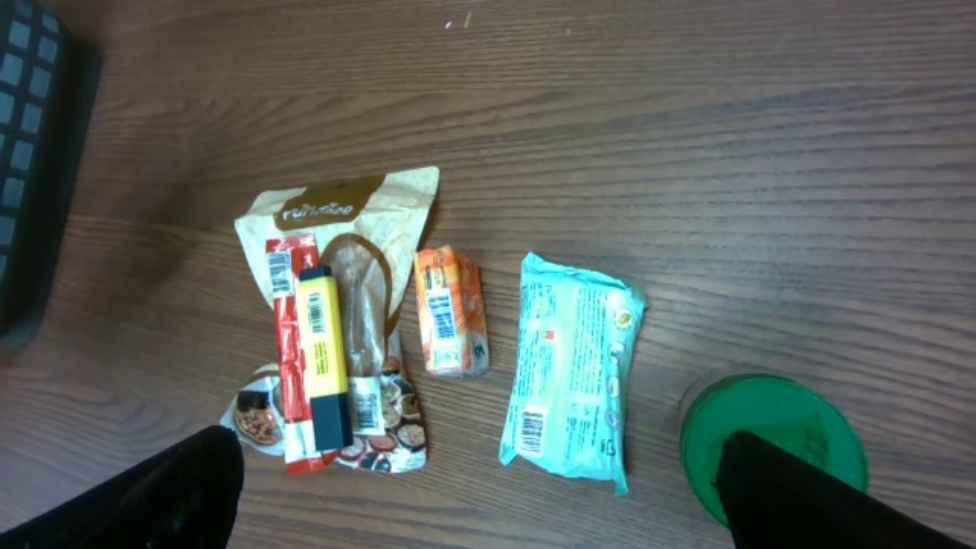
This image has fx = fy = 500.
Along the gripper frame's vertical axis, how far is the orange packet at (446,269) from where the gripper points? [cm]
Shift 4.9 centimetres down.
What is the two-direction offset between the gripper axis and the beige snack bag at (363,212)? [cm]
Shift 8.3 centimetres left and 3.1 centimetres down.
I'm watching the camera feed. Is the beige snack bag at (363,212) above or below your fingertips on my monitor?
In the photo, the beige snack bag at (363,212) is above the fingertips.
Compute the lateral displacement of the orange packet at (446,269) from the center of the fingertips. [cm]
Maybe 2.4 centimetres left.
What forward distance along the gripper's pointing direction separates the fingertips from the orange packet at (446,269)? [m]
0.197 metres along the approach axis.
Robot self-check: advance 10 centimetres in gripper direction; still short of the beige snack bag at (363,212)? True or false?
True
